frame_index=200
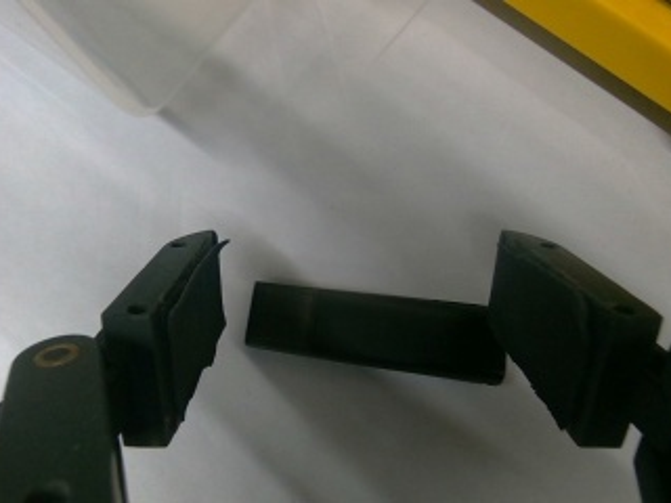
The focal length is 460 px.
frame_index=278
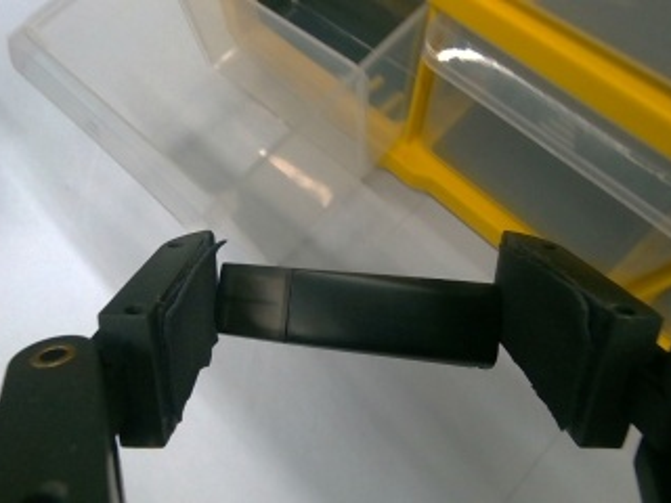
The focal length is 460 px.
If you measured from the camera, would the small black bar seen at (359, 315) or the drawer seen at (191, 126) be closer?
The small black bar.
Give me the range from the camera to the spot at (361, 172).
Approximately 224 mm.
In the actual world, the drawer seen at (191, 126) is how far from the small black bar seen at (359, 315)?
Approximately 220 mm.
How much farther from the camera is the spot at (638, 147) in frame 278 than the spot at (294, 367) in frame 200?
23 mm.
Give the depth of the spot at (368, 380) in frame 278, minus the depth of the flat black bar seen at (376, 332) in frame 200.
109 mm.
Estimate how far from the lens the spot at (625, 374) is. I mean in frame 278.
Approximately 69 mm.
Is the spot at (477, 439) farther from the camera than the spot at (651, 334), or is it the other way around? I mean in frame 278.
The spot at (477, 439).
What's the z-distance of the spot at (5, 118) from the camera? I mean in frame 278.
Approximately 277 mm.
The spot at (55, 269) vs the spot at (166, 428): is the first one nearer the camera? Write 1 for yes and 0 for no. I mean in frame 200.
0
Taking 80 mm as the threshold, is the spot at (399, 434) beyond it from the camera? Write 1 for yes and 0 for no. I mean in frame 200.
1
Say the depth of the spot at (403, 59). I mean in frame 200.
Approximately 133 mm.
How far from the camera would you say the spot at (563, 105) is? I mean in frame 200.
Approximately 131 mm.
